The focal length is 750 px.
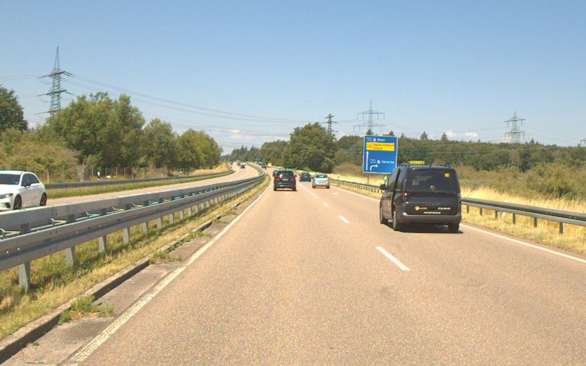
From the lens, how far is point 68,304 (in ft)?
26.3

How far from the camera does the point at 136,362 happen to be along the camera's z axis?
242 inches

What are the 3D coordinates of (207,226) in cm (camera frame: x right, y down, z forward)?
(-234, 113, 2075)

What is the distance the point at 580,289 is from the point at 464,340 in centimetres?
380

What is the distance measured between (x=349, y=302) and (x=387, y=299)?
0.64m

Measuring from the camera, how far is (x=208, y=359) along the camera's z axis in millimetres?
6192

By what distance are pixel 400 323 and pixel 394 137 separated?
67457 millimetres

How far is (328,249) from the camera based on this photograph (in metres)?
14.8

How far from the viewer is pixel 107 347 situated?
6.58 metres

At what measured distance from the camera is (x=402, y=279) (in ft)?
35.5

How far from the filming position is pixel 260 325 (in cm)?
757

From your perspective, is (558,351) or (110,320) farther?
(110,320)

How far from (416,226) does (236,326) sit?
14788mm

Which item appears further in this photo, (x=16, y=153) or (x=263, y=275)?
(x=16, y=153)

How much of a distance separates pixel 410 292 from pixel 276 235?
829 centimetres

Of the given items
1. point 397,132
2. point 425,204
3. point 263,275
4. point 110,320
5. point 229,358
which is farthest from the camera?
point 397,132

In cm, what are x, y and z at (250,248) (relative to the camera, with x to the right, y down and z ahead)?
(-84, 124, 1503)

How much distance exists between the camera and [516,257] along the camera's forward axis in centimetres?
1387

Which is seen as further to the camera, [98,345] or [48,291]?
[48,291]

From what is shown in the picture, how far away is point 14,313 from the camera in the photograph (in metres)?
7.34

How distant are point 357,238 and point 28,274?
9510 mm

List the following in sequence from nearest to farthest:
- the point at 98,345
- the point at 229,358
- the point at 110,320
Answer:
the point at 229,358 → the point at 98,345 → the point at 110,320

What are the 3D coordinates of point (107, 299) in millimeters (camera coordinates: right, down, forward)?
(-2211, 1319, 9057)
